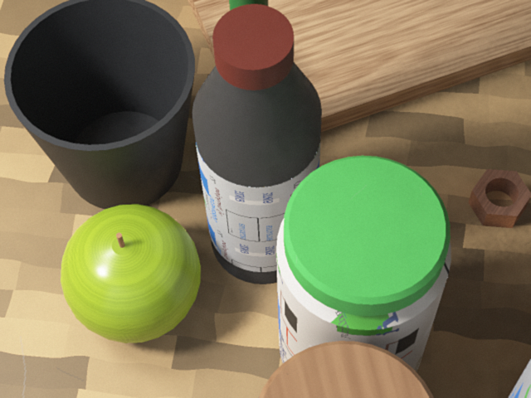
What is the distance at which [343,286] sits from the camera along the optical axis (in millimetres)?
380

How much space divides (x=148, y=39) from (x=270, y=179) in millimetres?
128

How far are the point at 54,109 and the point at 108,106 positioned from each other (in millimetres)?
38

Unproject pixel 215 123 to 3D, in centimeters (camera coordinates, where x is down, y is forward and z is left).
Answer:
(-2.9, 41.5, 2.0)

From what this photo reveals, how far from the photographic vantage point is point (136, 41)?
524mm

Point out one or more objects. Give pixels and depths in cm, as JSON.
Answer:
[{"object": "nut", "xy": [505, 186], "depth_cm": 53.8}, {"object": "jar", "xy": [362, 258], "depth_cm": 38.5}]

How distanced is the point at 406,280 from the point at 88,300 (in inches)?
6.14

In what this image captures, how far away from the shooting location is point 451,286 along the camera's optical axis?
51.9 centimetres

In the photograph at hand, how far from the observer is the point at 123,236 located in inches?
18.48

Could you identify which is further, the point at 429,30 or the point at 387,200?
the point at 429,30

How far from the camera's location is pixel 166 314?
18.64 inches

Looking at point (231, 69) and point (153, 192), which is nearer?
point (231, 69)

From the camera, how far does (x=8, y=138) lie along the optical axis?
565 millimetres

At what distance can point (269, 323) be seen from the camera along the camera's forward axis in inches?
20.16

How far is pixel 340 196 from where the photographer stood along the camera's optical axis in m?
0.40

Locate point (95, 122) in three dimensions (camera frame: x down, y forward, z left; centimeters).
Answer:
(-4.1, 56.4, 9.1)

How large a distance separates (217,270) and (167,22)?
124 millimetres

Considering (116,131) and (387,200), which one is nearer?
(387,200)
